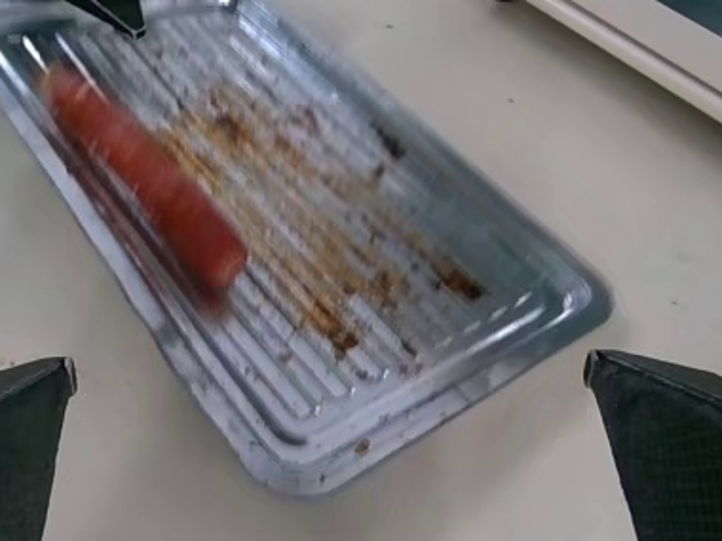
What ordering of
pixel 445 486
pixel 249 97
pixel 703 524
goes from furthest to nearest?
pixel 249 97 > pixel 445 486 > pixel 703 524

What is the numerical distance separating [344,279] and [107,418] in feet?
0.278

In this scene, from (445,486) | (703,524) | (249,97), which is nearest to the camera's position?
(703,524)

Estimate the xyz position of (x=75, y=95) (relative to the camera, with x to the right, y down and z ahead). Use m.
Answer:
(-0.097, -0.059, 0.250)

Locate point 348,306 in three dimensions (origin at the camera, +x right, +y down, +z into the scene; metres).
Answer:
(-0.004, 0.011, 0.233)

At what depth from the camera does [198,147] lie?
272 mm

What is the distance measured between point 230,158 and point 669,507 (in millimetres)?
215

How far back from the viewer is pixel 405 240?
0.261 metres

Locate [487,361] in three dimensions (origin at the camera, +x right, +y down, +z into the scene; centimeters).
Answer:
(3.7, 2.7, 22.4)

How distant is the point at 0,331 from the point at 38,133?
74mm

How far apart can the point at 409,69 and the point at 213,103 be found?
10.6 cm

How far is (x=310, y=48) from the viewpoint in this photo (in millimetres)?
338

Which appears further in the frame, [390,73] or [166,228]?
[390,73]

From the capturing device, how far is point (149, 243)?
22.9 cm

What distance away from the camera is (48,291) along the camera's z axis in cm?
22.8

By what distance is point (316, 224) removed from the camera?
0.845 feet

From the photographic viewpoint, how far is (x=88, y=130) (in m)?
0.245

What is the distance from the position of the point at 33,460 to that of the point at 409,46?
323mm

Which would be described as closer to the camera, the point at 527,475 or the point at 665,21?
the point at 527,475

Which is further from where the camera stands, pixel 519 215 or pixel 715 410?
pixel 519 215

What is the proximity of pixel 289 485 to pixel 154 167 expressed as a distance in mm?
111

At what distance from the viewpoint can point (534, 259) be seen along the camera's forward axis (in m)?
0.263

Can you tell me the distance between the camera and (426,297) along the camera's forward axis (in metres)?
0.242
